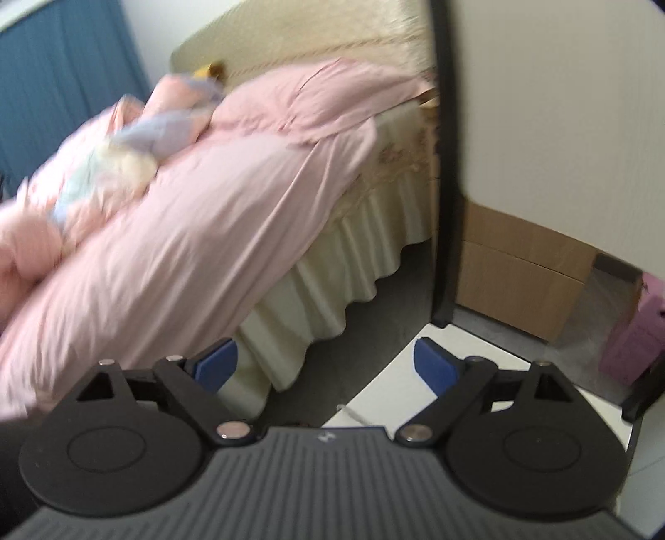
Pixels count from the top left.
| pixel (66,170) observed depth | 0.745 m |
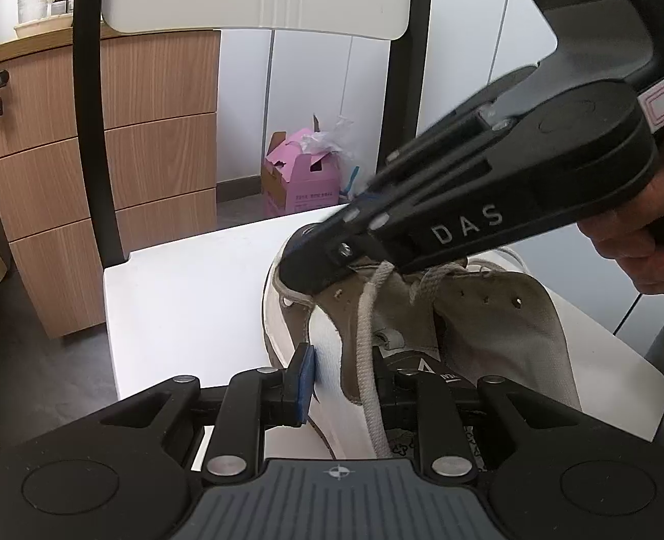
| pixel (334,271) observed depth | 0.159 m |
